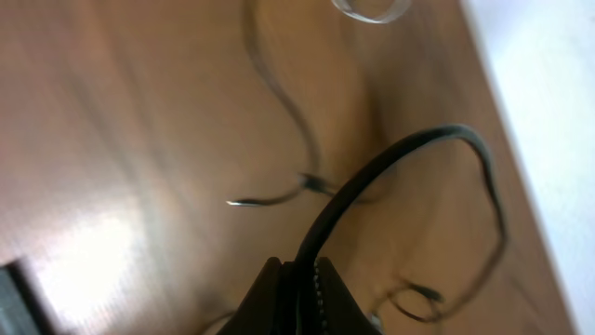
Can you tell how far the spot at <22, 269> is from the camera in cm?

35.2 cm

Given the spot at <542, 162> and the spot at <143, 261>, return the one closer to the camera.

The spot at <143, 261>

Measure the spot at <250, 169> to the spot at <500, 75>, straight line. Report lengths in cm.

44.9 cm

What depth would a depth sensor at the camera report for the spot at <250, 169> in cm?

42.1 cm

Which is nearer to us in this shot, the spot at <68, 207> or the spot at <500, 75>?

The spot at <68, 207>

